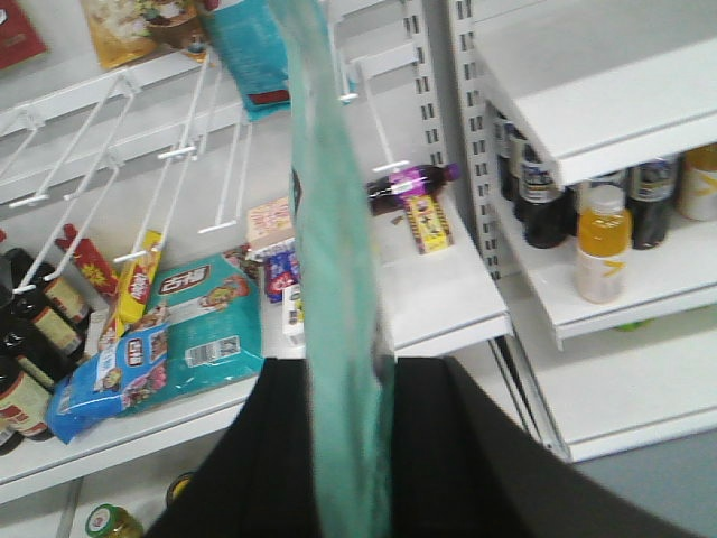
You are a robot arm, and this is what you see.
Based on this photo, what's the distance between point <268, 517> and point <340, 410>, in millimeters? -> 18 millimeters.
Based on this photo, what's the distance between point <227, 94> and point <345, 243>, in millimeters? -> 787 millimeters.
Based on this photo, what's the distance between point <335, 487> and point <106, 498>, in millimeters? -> 1227 millimeters.
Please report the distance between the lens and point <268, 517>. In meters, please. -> 0.074 meters.
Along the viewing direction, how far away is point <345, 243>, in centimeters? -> 9.2 centimeters.
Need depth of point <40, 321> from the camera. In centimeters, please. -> 88.2 centimeters.
